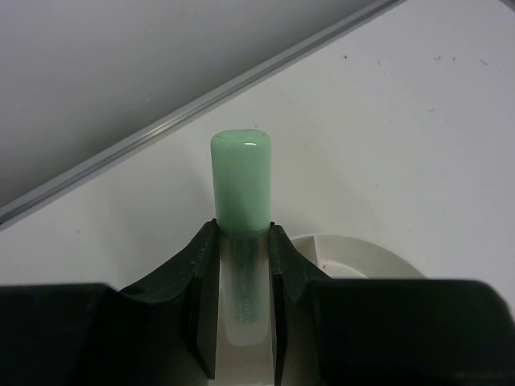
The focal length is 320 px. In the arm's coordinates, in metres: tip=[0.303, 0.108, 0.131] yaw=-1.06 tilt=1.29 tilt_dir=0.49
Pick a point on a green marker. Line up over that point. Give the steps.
Green marker: at (240, 152)
Spot straight below the gripper: (246, 232)
Gap right in the image ≈ -0.003 m
Gap up in the image ≈ 0.019 m
Image right, in the arm's axes = (cos(yaw), sin(yaw)) = (cos(-1.06), sin(-1.06)) = (0.489, -0.872)
Image up, in the arm's axes = (-sin(yaw), cos(yaw)) = (0.872, 0.489)
Move = gap right × image right + gap up × image up = -0.003 × (0.489, -0.872) + 0.019 × (0.872, 0.489) = (0.015, 0.012) m
Target = tip + move = (0.303, 0.108) + (0.015, 0.012) = (0.318, 0.120) m
Length of the move = √(0.015² + 0.012²) = 0.019 m
Already lined up (within 0.02 m)? 0.019 < 0.02, so yes
